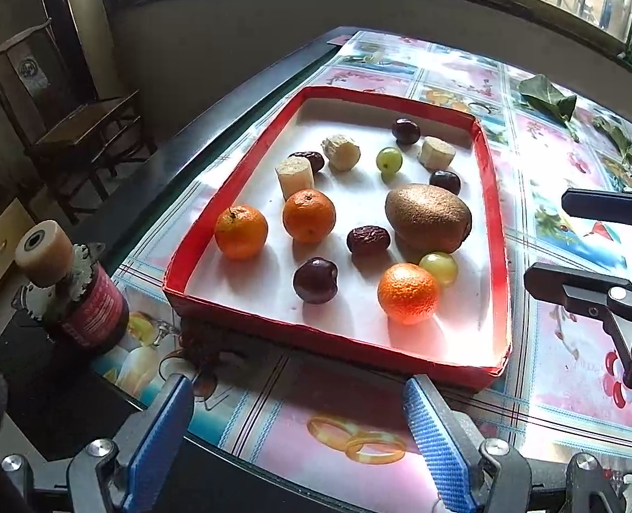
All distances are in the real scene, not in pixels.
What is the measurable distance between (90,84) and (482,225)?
6.030ft

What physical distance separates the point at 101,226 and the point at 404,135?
300 mm

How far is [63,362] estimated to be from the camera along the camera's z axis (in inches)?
7.09

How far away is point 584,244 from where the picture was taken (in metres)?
0.25

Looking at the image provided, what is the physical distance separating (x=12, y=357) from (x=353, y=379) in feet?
0.85

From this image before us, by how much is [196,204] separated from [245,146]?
0.10m

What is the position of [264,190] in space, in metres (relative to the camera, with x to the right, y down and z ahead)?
(-0.043, -0.056, 0.279)

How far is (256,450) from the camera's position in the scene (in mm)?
154

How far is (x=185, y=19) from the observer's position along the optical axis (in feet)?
4.28

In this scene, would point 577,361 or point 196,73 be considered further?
point 196,73

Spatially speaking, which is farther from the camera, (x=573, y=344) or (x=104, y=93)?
(x=104, y=93)

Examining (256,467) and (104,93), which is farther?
(104,93)

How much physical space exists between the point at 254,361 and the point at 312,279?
2.30 inches

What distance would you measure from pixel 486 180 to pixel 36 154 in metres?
1.58

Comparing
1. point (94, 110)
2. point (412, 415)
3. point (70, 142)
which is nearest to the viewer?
point (412, 415)

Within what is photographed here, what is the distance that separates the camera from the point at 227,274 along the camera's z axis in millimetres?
226

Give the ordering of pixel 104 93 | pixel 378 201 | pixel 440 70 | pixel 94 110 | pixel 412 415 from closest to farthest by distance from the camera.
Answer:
pixel 412 415 < pixel 378 201 < pixel 440 70 < pixel 94 110 < pixel 104 93

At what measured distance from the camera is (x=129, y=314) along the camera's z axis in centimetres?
21.0

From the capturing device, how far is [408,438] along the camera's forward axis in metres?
0.16

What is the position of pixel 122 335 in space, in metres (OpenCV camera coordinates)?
(-0.130, 0.051, 0.197)

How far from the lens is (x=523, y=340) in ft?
0.64

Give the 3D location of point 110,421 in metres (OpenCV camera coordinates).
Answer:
(-0.122, 0.096, 0.157)

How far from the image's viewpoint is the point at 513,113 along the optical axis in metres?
0.41
